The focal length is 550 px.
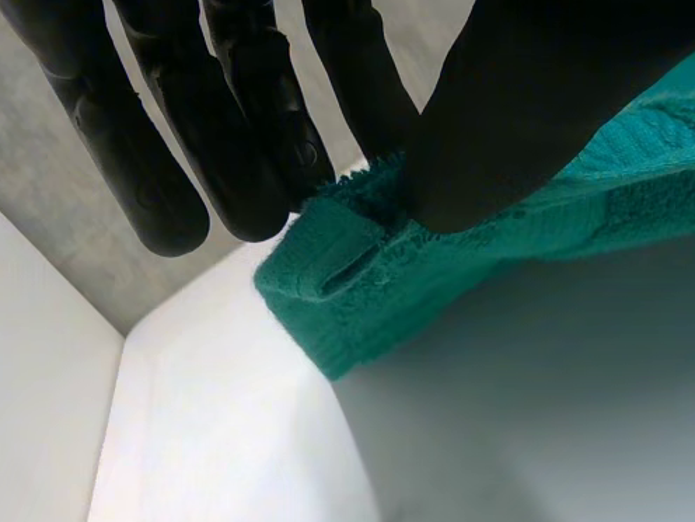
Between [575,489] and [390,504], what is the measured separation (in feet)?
0.329

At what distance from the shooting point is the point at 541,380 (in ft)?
1.066

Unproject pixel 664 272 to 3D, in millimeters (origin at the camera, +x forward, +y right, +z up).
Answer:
(338, 190, -7)

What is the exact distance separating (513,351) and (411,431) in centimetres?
8.1

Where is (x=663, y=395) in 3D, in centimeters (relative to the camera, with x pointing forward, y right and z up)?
(28.0, 15.5, -6.6)

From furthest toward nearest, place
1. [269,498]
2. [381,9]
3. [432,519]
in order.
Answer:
[381,9]
[269,498]
[432,519]

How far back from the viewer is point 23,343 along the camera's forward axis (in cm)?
57.5

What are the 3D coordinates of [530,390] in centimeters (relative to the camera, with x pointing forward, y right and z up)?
(32.4, 10.5, -7.4)

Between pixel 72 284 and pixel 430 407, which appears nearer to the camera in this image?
pixel 430 407

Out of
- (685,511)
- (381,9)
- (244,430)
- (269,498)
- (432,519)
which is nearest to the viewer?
(685,511)

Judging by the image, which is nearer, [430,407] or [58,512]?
[430,407]

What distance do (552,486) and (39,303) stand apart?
0.615 m

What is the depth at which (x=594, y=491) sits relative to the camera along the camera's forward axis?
0.261m

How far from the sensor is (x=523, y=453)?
0.294 metres

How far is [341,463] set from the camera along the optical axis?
14.15 inches

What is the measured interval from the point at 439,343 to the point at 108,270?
0.567 m

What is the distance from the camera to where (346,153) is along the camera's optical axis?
2.691ft

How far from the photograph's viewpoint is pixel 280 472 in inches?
15.17

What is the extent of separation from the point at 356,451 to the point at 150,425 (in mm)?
280

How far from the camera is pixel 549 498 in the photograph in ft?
0.883

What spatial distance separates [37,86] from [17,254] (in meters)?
0.219

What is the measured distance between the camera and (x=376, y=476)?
0.335 metres

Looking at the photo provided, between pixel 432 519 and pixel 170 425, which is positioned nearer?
pixel 432 519
